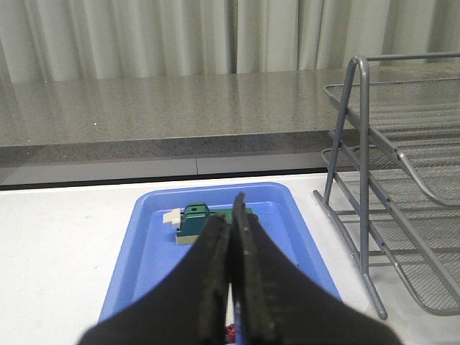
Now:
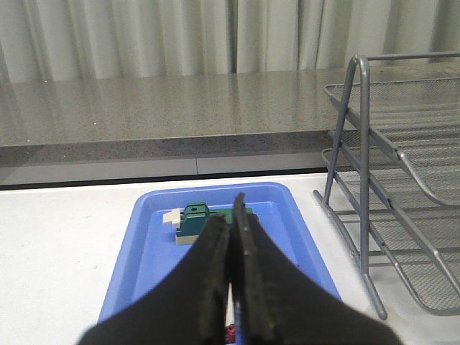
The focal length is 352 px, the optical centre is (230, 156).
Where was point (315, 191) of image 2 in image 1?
[315, 191]
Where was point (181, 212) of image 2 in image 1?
[181, 212]
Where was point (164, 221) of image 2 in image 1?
[165, 221]
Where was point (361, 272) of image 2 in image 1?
[361, 272]
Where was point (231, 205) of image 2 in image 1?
[231, 205]
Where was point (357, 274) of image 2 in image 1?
[357, 274]
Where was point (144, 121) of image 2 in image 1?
[144, 121]
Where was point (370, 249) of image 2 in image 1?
[370, 249]
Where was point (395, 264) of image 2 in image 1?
[395, 264]
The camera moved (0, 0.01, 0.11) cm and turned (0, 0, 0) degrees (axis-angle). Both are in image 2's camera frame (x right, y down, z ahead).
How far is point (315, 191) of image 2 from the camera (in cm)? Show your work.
In image 1: (315, 191)
Lens distortion: small
Corrected for the turn = (315, 191) rotated by (0, 0, 0) degrees = (315, 191)
Disparity in x = 315 − 315 = 0 px, too small to triangulate
Depth by eye ≈ 64.7 cm
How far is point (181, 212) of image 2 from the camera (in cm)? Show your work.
In image 1: (181, 212)
Lens distortion: small
Corrected for the turn = (181, 212) rotated by (0, 0, 0) degrees = (181, 212)
Disparity in x = 181 − 181 = 0 px, too small to triangulate
Depth by eye ≈ 54.5 cm
